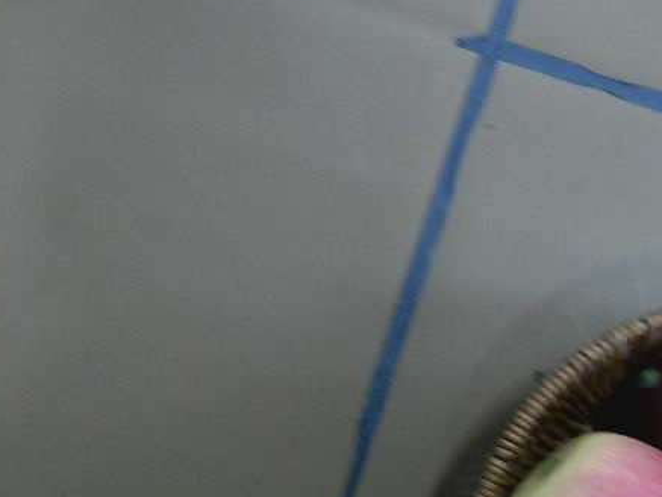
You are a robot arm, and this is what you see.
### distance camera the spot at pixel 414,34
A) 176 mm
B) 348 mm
B

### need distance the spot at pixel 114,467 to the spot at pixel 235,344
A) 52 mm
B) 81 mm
B

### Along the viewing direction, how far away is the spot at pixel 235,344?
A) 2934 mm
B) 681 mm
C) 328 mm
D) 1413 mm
C

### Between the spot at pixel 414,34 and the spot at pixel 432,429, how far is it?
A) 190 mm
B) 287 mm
A

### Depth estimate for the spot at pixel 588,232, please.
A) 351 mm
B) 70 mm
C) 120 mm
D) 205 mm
A

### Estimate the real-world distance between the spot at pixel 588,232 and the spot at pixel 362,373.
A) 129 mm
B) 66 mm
A

